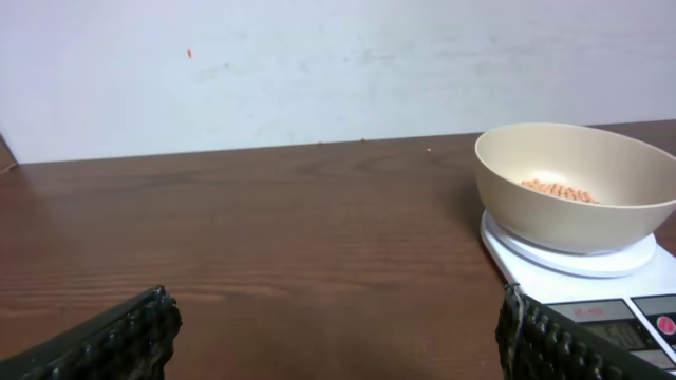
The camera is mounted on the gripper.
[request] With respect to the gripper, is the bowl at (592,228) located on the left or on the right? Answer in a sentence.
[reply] Relative to the end effector, the bowl at (592,228) falls on the right.
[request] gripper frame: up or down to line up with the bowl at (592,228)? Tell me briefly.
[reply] Move the gripper down.
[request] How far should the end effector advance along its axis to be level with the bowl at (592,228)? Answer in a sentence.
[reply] Measured along the approach axis, the fingertips are short of the bowl at (592,228) by 0.144 m.
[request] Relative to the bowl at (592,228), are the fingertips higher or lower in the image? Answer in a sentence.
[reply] The fingertips are lower in the image.
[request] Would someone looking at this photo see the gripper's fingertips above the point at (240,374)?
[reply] Yes.
